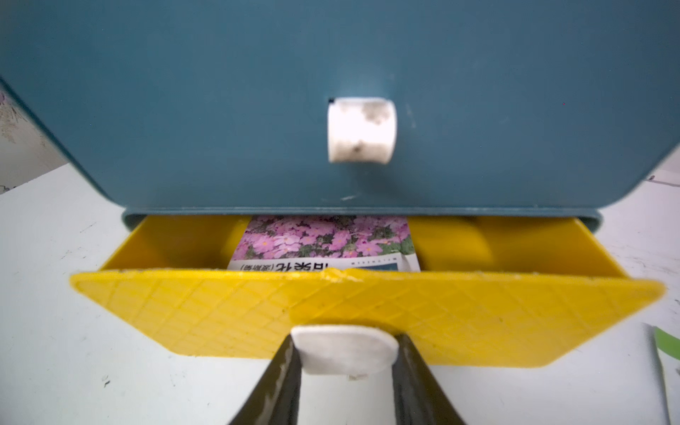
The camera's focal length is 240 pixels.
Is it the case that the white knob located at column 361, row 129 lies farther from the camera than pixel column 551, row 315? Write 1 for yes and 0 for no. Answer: 0
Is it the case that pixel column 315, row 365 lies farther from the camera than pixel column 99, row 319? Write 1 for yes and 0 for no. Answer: 0
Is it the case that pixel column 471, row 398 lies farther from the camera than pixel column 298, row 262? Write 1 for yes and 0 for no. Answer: 1
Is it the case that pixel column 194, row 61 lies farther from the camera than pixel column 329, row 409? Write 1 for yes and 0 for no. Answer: 0
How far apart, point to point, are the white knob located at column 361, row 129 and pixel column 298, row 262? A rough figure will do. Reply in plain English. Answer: The direct distance between the white knob located at column 361, row 129 and pixel column 298, row 262 works out to 101 millimetres.
